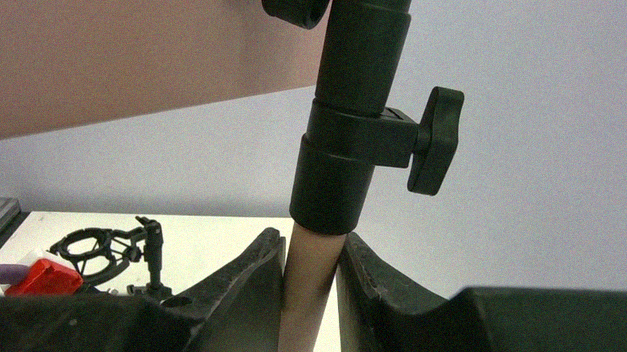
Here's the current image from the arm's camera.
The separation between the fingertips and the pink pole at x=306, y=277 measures 0.03 metres.
